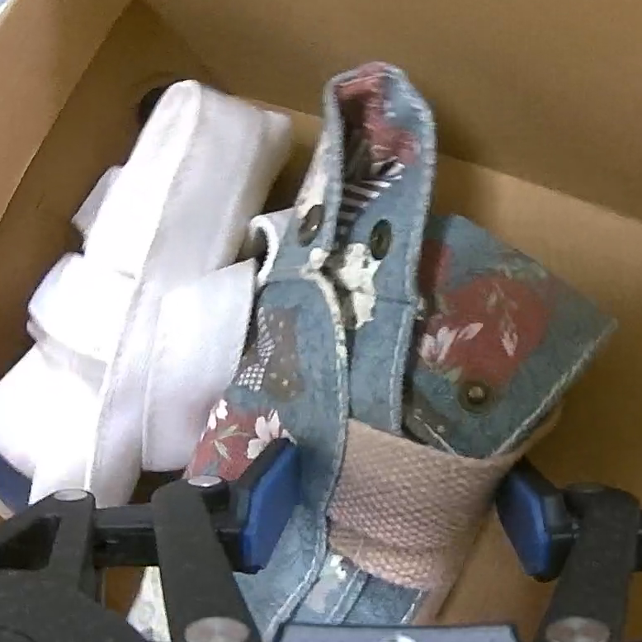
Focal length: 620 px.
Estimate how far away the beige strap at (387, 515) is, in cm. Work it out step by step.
Real span ≈ 3.2 cm
Edges: (331, 503), (476, 536)
Apparent span = √((476 − 331)² + (536 − 503)²) = 149 px
Distance = focal length × real span / apparent span = 620 × 3.2 / 149 = 13.3 cm
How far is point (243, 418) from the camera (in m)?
0.14
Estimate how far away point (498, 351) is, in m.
0.12
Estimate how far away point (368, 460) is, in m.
0.12
